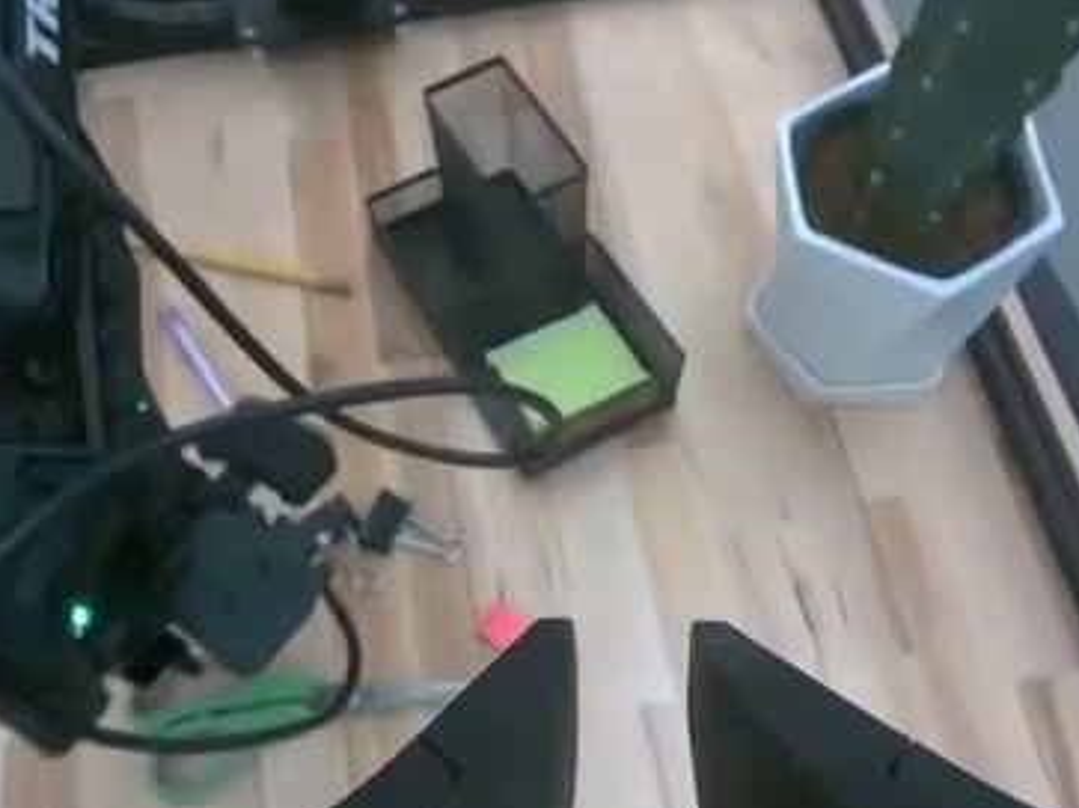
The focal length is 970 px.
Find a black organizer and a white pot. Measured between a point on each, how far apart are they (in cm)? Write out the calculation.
Black organizer: pixel (500, 262), depth ≈ 59.7 cm
White pot: pixel (857, 322), depth ≈ 49.1 cm
Offset across the image ≈ 19.4 cm
Depth offset = 59.7 - 49.1 = 10.6 cm
Distance = √(offset across the image² + depth offset²) = √(19.4² + 10.6²) = 22.1 cm
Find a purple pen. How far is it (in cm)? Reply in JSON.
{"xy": [176, 331], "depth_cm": 60.2}
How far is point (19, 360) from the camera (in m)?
0.297
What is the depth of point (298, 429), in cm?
45.9
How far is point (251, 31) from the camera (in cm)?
67.9
